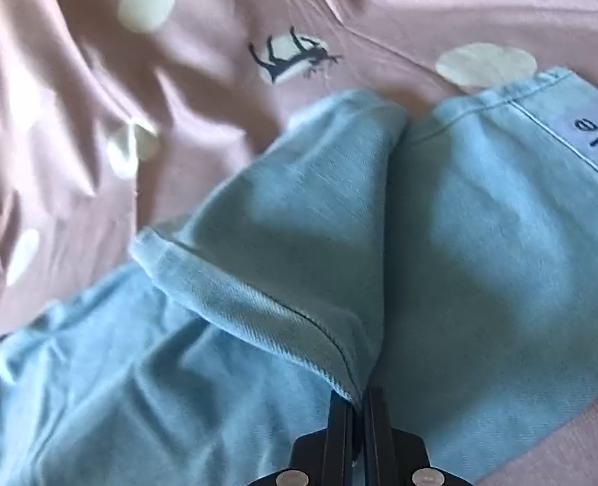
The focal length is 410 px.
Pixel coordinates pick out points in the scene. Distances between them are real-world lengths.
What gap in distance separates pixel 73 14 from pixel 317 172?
0.378m

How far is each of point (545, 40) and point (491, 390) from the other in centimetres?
24.5

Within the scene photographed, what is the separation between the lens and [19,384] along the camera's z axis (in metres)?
0.228

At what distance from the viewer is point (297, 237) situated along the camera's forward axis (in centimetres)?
15.8

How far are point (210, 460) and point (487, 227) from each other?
0.146 m

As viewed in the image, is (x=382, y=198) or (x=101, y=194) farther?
(x=101, y=194)

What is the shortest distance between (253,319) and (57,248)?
312 mm

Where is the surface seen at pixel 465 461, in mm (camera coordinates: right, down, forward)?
(54, 71, 112)

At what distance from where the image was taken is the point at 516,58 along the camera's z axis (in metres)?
0.221

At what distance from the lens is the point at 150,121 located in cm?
36.1

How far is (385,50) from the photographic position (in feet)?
0.963

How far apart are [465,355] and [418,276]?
0.038 meters

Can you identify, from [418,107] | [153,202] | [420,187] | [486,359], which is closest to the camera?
[486,359]

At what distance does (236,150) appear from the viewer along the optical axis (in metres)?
0.291

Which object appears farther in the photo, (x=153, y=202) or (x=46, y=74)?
(x=46, y=74)

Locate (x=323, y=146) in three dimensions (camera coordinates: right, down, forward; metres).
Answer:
(0.011, -0.045, 0.187)

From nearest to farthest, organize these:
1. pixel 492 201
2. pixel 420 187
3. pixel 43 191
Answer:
1. pixel 492 201
2. pixel 420 187
3. pixel 43 191

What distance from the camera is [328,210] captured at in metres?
0.165

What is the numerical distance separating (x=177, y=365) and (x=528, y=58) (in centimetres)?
27.1

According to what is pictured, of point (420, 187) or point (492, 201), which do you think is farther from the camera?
point (420, 187)

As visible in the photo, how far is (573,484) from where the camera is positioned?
0.095 metres

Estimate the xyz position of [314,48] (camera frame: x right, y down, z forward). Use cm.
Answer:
(0.9, -18.2, 35.2)

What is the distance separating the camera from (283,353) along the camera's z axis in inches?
4.84
